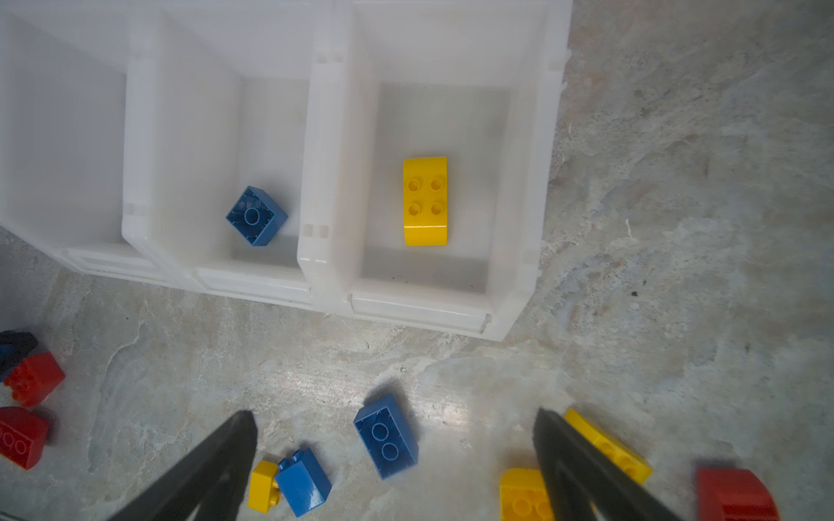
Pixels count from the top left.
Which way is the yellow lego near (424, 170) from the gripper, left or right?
Right.
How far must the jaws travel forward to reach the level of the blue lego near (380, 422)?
8.8cm.
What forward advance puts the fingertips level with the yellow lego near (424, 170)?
15.4cm.
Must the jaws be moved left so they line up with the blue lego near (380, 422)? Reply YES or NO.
YES.
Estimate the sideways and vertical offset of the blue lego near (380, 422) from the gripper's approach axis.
1.1cm to the left / 11.9cm down.
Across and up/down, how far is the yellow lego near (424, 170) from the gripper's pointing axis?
2.2cm to the right / 4.7cm up.
